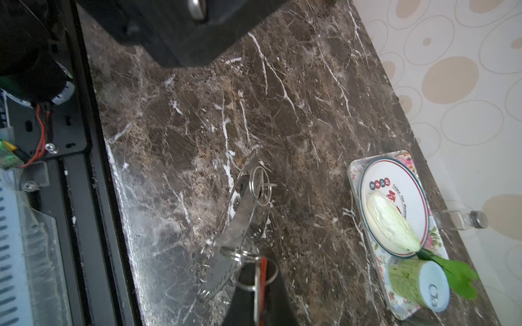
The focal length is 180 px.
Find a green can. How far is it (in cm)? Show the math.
Location: (417, 279)
Endpoints: (411, 301), (427, 261)
Size in pixels = √((427 − 411)² + (301 − 261)²) = 43 px
Real size ≈ 7.4 cm
Depth = focal length × real size ÷ size in pixels = 180 × 7.4 ÷ 43 = 31.0 cm
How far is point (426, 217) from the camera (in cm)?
41.6
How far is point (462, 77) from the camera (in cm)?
44.0
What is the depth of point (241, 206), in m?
0.309
